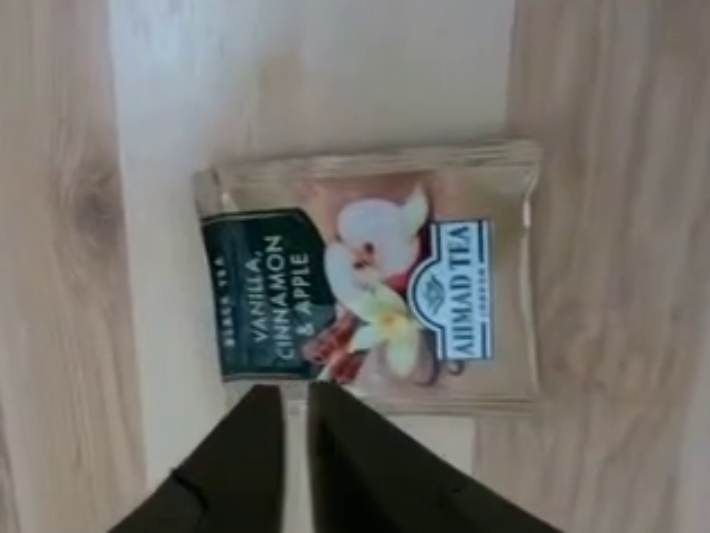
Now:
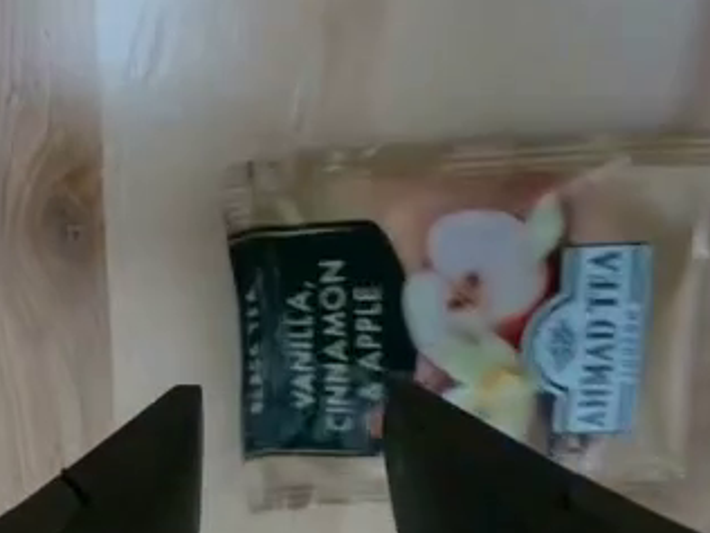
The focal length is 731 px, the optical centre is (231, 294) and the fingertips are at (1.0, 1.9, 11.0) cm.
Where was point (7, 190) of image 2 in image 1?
[60, 190]
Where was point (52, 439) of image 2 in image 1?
[94, 365]
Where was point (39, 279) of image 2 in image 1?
[81, 253]
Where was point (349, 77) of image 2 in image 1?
[278, 109]
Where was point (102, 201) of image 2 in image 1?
[121, 197]
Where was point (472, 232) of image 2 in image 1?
[367, 215]
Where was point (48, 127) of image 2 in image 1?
[85, 146]
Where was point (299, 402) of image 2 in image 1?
[257, 338]
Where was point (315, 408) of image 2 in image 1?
[269, 342]
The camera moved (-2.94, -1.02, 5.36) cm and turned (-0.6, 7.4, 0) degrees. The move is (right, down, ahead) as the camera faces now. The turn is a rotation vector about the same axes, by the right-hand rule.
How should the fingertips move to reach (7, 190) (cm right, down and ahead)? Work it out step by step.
Same point in image 1: (60, 190)
Lens distortion: small
Corrected for the turn = (60, 190) rotated by (0.6, -7.4, 0) degrees = (-44, 178)
Disparity in x = -44 - 7 = -51 px
Pixels from centre = -44 - 231 = -275 px
Depth = (focal length * move right - pixels from centre * move ahead) / disparity = (731 * (-2.94) - (-275) * 5.36) / (-51) = (-2149.14 - (-1474)) / (-51) = -675.14 / (-51) = 13.2 cm
Right of the camera = (x - centre x) * depth / focal length = (7 - 231) * 13.2 / 731 = -4.0 cm
Down from the camera = (y - centre y) * depth / focal length = (190 - 294) * 13.2 / 731 = -1.9 cm
Offset = (right, down, depth) - fingertips = (-4.0, -1.9, 13.2) - (1.0, 1.9, 11.0) = (-5.0, -3.8, 2.2) cm
Would closing now pinch that exact spot? no
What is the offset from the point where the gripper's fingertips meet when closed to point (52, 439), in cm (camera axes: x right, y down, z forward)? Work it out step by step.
Same point in image 1: (94, 365)
Lens distortion: small
Corrected for the turn = (94, 365) rotated by (0.6, -7.4, 0) degrees = (-7, 360)
Disparity in y = 360 - 439 = -79 px
Pixels from centre = 360 - 294 = 66 px
Depth = (focal length * move down - pixels from centre * move ahead) / disparity = (731 * (-1.02) - 66 * 5.36) / (-79) = (-745.62 - 353.76) / (-79) = -1099.38 / (-79) = 13.9 cm
Right of the camera = (x - centre x) * depth / focal length = (52 - 231) * 13.9 / 731 = -3.4 cm
Down from the camera = (y - centre y) * depth / focal length = (439 - 294) * 13.9 / 731 = 2.8 cm
Offset = (right, down, depth) - fingertips = (-3.4, 2.8, 13.9) - (1.0, 1.9, 11.0) = (-4.4, 0.9, 2.9) cm
Would closing now pinch that exact spot? no
